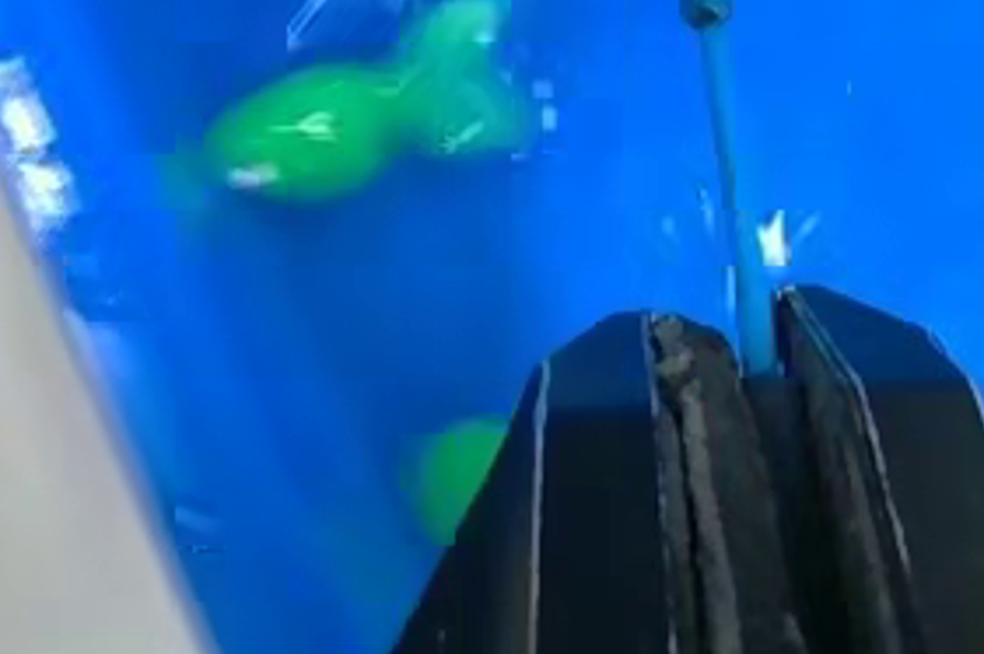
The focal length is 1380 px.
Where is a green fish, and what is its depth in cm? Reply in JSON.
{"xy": [323, 131], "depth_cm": 17.6}
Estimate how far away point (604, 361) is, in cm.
8.0
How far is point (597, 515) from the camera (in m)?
0.067
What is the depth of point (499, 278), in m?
0.158
